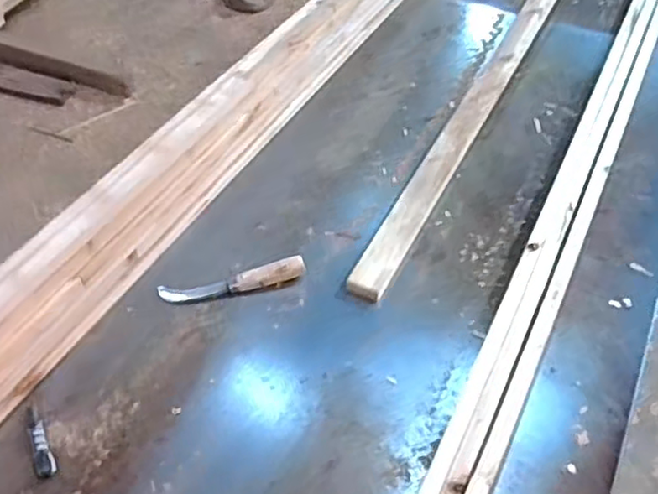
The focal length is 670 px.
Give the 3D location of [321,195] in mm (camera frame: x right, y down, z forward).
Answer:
(-10, -74, 952)

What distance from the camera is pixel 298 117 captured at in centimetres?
109.7

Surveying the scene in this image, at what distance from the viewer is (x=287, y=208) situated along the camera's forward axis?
934 mm

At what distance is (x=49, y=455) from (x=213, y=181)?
15.97 inches

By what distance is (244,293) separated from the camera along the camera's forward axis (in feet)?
2.720

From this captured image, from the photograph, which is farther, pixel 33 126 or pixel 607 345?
pixel 33 126

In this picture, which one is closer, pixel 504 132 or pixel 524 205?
pixel 524 205

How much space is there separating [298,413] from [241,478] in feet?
0.298

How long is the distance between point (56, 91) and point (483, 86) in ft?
5.871

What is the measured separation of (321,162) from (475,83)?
30.8cm

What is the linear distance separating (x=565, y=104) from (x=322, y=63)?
40.8cm

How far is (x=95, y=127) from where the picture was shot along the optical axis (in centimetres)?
227.7

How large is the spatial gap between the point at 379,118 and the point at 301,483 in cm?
61.9

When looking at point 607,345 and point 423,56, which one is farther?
point 423,56

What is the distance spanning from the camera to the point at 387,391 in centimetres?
73.7

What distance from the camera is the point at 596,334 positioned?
0.783 meters

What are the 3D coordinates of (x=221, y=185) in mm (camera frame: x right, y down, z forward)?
(-152, -86, 939)

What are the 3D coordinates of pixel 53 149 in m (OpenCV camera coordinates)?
(-0.911, -0.322, 2.200)

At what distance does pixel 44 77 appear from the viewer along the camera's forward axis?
2.469 m

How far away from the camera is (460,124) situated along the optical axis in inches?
40.43

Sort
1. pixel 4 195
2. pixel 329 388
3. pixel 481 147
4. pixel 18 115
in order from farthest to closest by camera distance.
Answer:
1. pixel 18 115
2. pixel 4 195
3. pixel 481 147
4. pixel 329 388

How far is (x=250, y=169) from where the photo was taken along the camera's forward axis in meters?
0.995

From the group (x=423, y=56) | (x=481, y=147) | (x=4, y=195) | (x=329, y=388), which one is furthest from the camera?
(x=4, y=195)
